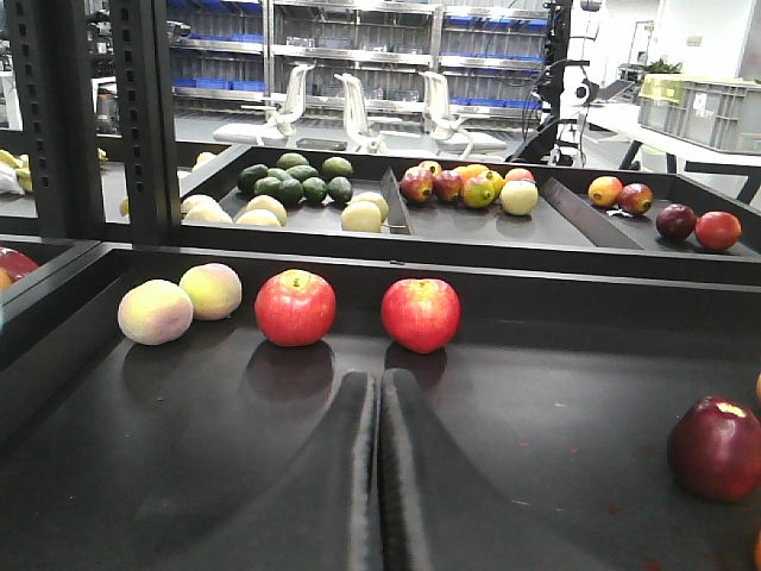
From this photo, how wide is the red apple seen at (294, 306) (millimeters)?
95 millimeters
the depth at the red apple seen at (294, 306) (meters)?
0.690 meters
